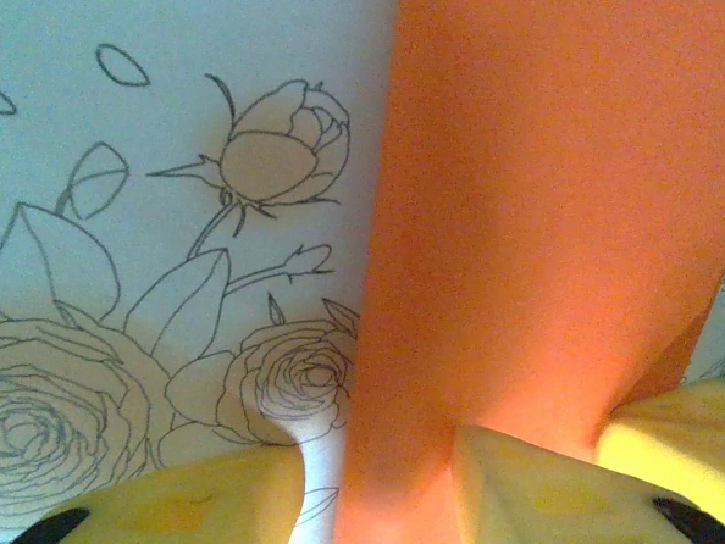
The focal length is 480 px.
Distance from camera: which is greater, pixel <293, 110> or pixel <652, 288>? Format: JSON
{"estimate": "pixel <652, 288>"}
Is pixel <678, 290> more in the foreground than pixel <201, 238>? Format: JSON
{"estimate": false}
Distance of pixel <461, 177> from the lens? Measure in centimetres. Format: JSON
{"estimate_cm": 7.7}
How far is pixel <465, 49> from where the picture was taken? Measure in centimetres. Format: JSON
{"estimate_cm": 6.9}
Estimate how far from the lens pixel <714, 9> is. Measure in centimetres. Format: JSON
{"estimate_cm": 8.1}
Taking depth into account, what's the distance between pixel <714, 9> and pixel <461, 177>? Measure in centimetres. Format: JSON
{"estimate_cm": 5.3}
